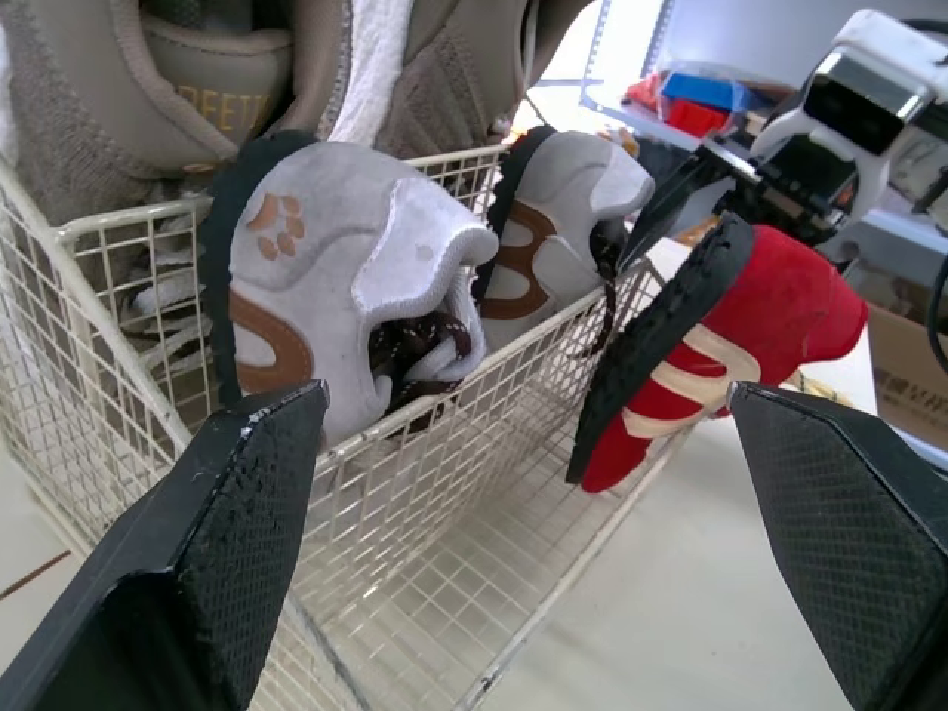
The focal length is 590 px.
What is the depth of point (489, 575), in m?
0.309
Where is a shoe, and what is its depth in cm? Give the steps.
Position in the image: (571, 181)
Opposite edges: (489, 212), (609, 274)
Span in the image = √((609 − 489)² + (274 − 212)²) = 135 px
Actual span ≈ 6.7 cm
Distance = focal length × actual span / span in the image = 590 × 6.7 / 135 = 29.3 cm
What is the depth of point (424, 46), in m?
0.236
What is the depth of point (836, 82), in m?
0.240
